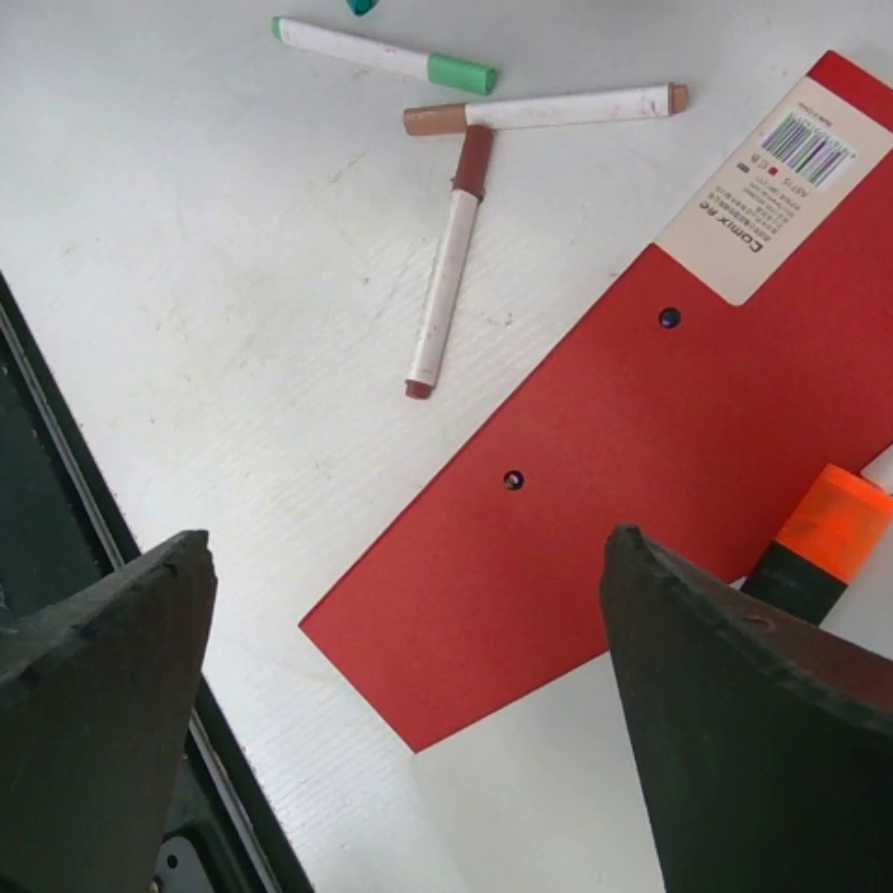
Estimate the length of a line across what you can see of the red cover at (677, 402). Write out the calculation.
True size ~ 10.4 cm
Edges: (592, 310), (783, 516)
Size in the image = sqrt((783 - 592)**2 + (516 - 310)**2) = 281 px
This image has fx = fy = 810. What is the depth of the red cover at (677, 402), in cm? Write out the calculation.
Distance = focal length * true size / size in the image = 810 * 10.4 / 281 = 30.0 cm
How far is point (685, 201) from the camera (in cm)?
32.3
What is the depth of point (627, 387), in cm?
30.7
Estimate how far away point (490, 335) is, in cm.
34.8
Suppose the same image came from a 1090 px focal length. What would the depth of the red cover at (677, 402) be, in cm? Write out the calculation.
Distance = focal length * true size / size in the image = 1090 * 10.4 / 281 = 40.3 cm
